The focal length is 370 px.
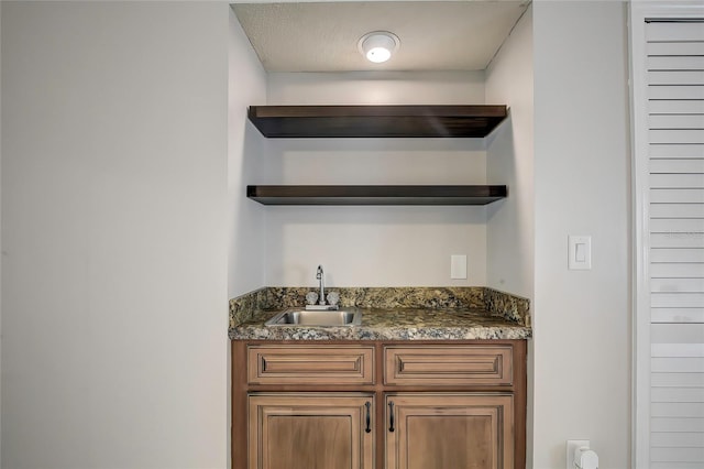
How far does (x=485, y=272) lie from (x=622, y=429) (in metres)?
0.86

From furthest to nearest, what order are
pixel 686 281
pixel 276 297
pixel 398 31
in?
pixel 276 297, pixel 398 31, pixel 686 281

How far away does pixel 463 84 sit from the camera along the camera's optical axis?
205 cm

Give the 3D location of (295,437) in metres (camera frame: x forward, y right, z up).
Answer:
(1.47, -0.22, -0.80)

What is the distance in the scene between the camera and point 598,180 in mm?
1451

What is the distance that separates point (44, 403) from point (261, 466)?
2.94ft

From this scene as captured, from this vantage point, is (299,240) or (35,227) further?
(299,240)

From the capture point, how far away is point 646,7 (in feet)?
4.74

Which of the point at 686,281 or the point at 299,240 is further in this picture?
the point at 299,240

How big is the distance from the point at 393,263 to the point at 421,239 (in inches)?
8.1

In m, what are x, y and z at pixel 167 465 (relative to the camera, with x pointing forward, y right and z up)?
(1.46, -0.72, -0.90)

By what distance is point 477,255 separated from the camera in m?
2.04

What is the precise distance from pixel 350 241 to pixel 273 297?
1.70ft

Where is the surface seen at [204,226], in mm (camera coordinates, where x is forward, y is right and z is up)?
(1489, -588, 33)

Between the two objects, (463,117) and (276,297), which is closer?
(463,117)

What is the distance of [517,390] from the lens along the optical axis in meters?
1.48

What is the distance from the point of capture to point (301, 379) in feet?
4.87

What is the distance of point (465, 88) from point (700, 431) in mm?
1808

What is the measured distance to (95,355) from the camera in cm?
149

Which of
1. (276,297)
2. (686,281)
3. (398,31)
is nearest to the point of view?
(686,281)

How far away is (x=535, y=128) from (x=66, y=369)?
2.08 meters

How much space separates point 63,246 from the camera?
1.50 m

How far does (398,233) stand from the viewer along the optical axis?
6.73 ft
